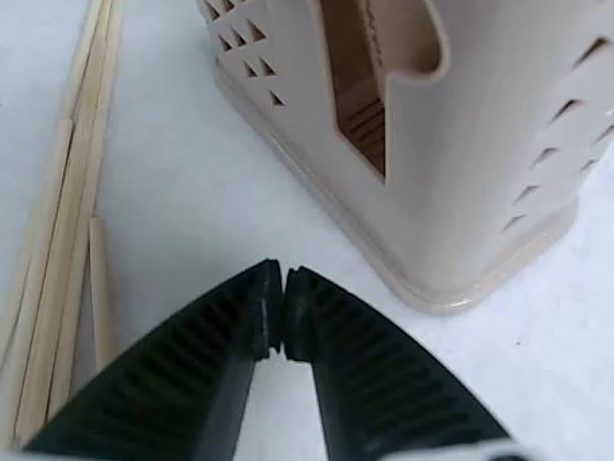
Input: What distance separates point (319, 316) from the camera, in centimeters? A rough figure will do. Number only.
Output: 12
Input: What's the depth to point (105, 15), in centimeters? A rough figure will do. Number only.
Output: 27
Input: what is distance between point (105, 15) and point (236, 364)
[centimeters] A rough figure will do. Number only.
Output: 21
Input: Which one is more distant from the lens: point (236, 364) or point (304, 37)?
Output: point (304, 37)
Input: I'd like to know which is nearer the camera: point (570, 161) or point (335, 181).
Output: point (570, 161)
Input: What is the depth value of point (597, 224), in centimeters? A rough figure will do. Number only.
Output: 20
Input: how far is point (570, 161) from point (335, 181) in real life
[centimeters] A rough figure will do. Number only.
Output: 7
